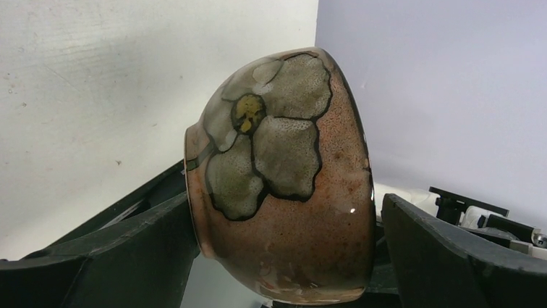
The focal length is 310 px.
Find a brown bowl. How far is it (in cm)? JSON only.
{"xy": [280, 179], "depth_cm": 11.0}
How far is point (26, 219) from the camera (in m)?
0.226
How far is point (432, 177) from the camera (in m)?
0.729
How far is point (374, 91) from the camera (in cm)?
67.7
